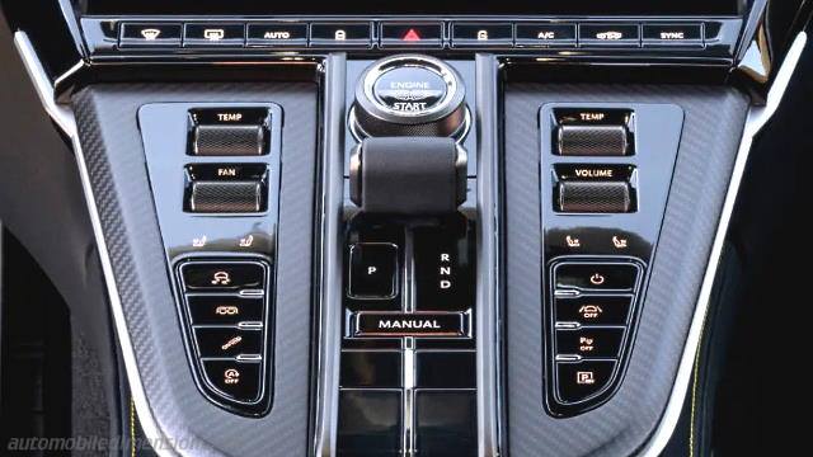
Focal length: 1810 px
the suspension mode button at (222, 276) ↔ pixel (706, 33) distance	28.0 cm
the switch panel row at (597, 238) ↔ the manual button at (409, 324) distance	10.8 cm
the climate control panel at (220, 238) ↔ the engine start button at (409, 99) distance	11.7 cm
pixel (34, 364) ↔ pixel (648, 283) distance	47.5 cm
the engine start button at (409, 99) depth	90.5 cm
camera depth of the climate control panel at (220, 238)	90.0 cm
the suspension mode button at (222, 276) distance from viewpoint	89.3 cm
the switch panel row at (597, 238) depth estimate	90.3 cm
